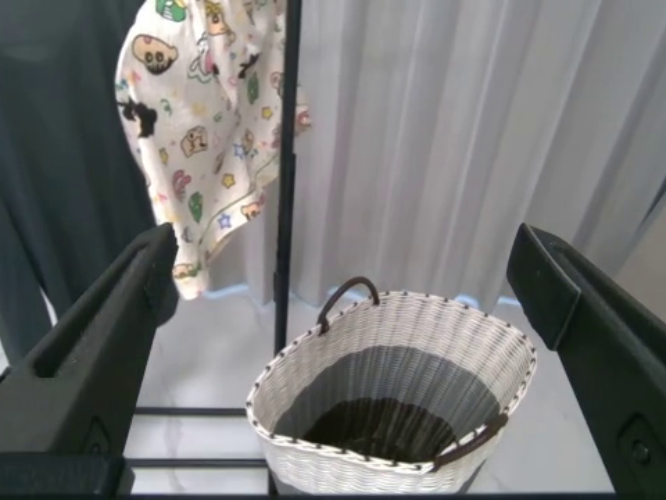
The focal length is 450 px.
[request] I'm trying to figure out if pixel x=337, y=217 or pixel x=322, y=77 is closer to the camera. Which?
[reply] Pixel x=322, y=77
[request] I'm trying to figure out if pixel x=418, y=86 or pixel x=446, y=364 is closer to the camera. Which?
[reply] Pixel x=446, y=364
[request] I'm trying to figure out if pixel x=222, y=477 or pixel x=545, y=434 is closer to the camera. Which?
[reply] Pixel x=222, y=477
[request] How much distance separates the camera from pixel x=601, y=134, in centimeters? No need to be exact.
[reply] ~132 centimeters
